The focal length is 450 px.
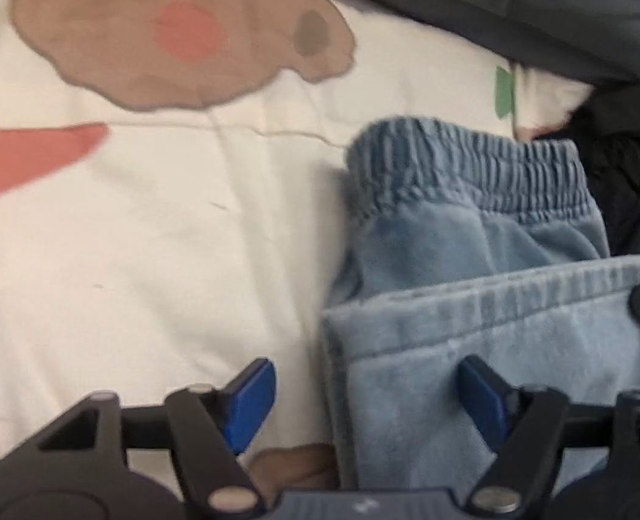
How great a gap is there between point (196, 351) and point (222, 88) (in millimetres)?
128

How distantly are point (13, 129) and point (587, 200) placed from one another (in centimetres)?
31.7

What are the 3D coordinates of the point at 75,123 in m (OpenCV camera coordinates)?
(-0.106, -0.057, 0.163)

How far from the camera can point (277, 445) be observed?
17.9 centimetres

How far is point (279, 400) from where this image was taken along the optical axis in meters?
0.185

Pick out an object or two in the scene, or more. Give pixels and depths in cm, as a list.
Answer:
- cream printed bedsheet (126, 233): 16.8 cm

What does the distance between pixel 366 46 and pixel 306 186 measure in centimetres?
12.4

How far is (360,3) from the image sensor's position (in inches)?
11.22

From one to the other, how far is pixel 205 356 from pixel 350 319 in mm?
68

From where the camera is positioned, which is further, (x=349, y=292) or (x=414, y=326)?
(x=349, y=292)

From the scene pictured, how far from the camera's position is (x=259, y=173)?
21.0 centimetres

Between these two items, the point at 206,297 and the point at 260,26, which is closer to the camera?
the point at 206,297

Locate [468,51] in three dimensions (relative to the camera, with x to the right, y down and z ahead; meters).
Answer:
(0.128, -0.184, 0.345)

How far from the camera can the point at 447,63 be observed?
0.324 metres

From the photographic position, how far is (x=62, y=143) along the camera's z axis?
0.159 m

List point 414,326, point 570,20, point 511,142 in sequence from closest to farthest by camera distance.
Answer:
point 414,326, point 511,142, point 570,20

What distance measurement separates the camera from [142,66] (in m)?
0.186

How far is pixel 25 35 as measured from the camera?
0.153m
